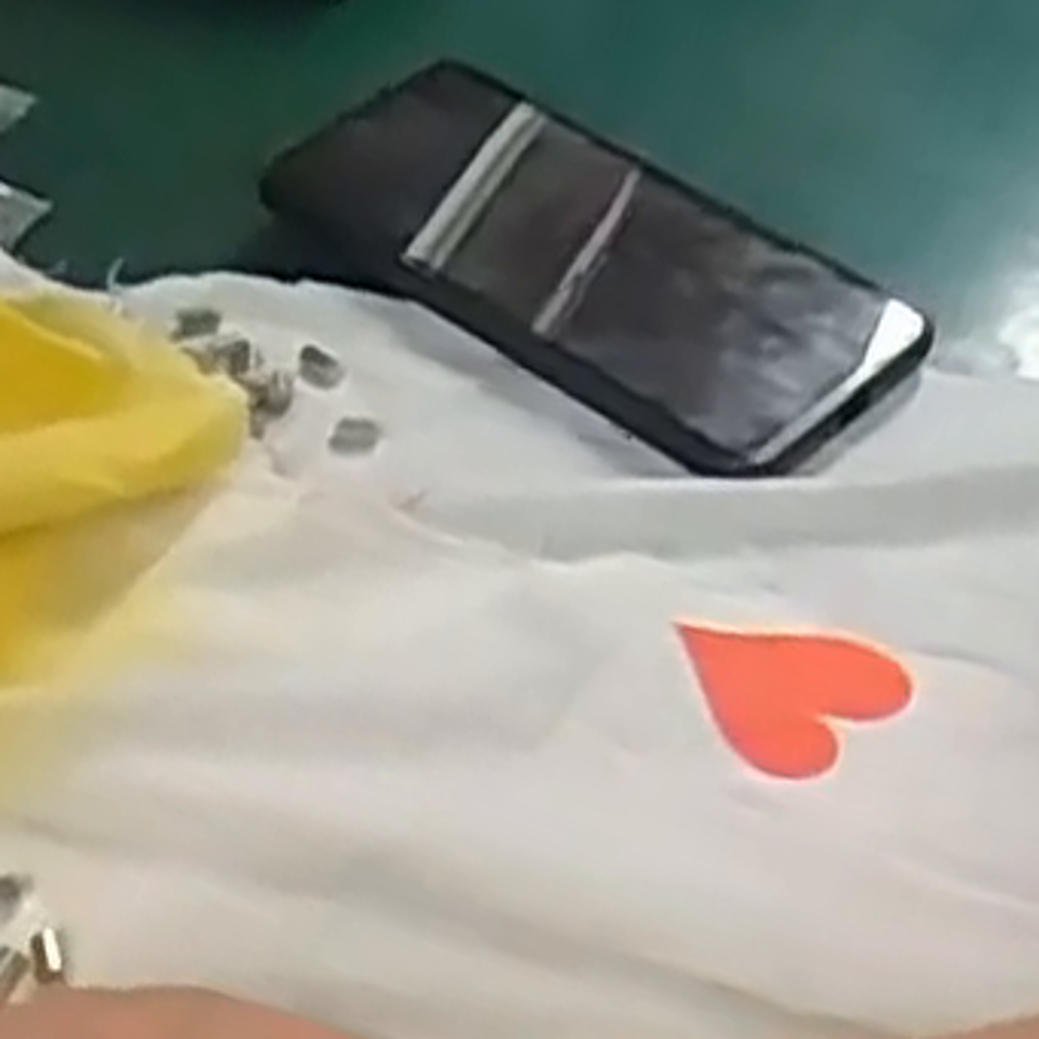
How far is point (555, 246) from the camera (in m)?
0.515
